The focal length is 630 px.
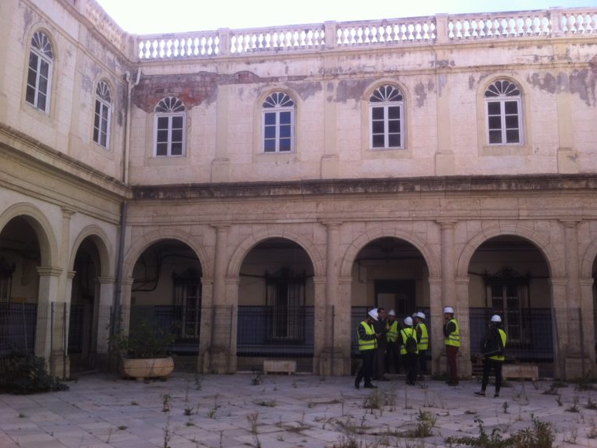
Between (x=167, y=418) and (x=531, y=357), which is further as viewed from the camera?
(x=531, y=357)

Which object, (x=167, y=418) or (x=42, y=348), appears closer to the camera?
(x=167, y=418)

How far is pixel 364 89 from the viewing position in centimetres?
1654

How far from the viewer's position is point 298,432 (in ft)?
26.8

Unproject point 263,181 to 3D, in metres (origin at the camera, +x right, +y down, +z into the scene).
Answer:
(-0.91, -1.13, 16.50)

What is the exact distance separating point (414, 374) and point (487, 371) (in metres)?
2.06

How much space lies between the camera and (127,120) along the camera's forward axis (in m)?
17.3

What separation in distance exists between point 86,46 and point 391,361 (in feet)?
36.1

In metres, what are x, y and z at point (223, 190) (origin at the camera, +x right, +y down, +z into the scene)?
(-1.97, -0.88, 16.50)

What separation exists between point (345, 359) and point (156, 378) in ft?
15.1

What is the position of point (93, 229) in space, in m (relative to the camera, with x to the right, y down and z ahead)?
(-5.07, 0.14, 15.52)

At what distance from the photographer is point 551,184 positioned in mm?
15245

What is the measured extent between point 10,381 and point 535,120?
13.3 m

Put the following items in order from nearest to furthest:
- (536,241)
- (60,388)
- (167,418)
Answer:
1. (167,418)
2. (60,388)
3. (536,241)

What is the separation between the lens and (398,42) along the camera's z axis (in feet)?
54.6

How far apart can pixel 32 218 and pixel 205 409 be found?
6.07 meters

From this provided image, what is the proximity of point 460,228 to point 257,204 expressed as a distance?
524 centimetres

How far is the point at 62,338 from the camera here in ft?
46.8

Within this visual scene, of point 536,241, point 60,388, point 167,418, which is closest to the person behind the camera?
point 167,418

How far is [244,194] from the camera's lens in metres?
16.4

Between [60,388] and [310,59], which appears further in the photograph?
[310,59]

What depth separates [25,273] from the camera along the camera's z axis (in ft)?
57.6

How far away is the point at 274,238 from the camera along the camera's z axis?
54.5 feet
